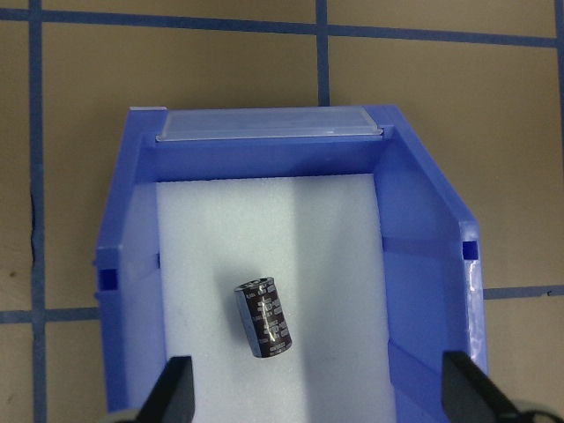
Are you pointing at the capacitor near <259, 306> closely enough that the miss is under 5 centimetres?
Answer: Yes
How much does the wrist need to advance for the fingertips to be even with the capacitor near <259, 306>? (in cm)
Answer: 12.5 centimetres
